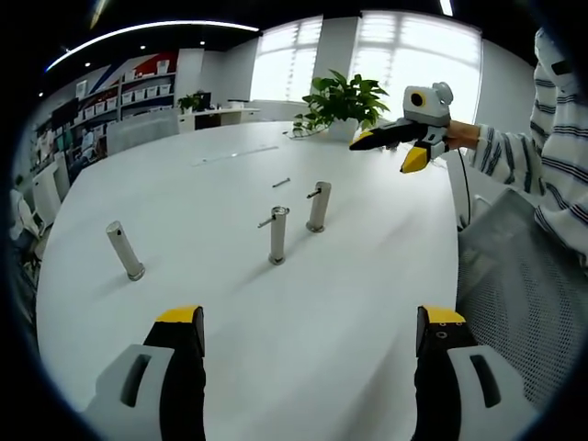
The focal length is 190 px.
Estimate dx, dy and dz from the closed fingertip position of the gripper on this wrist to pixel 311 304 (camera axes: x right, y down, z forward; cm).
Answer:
(0.1, 1.6, 5.6)

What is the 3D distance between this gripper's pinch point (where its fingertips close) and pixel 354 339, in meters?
0.06

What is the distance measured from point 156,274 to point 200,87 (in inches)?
213.84

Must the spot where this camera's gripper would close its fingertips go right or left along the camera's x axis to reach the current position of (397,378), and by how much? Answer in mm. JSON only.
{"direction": "right", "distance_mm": 72}

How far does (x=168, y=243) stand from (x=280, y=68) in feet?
12.77

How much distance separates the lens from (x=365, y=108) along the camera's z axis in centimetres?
75.3

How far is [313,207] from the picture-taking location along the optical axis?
0.25 meters

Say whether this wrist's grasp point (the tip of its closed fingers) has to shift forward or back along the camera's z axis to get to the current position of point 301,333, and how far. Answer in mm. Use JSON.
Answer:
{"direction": "forward", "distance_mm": 30}

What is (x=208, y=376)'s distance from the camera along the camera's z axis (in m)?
0.10

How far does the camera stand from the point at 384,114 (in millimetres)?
2101

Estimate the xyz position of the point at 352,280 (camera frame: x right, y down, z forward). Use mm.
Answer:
(49, 61, 202)

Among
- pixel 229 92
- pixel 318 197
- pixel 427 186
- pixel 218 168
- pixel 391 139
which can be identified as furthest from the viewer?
pixel 229 92

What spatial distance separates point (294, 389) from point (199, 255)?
16.8 centimetres

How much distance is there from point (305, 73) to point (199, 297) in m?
3.52

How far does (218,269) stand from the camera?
186 mm

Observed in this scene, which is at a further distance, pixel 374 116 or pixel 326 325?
pixel 374 116

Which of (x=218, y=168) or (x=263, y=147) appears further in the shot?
(x=263, y=147)

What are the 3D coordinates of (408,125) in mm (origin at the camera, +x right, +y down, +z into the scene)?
(166, -163, 258)

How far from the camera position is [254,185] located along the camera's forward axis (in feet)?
1.16

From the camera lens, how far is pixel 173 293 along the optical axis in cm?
14.9

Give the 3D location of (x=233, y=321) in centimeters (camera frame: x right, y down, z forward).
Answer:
(-6.3, 8.3, 14.4)

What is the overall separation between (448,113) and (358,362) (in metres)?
0.36

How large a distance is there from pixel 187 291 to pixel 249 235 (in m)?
0.11

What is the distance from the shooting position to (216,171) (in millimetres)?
392

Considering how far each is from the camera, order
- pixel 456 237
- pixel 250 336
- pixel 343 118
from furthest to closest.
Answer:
1. pixel 343 118
2. pixel 456 237
3. pixel 250 336

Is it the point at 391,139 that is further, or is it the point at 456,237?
the point at 456,237

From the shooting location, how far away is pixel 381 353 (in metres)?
0.13
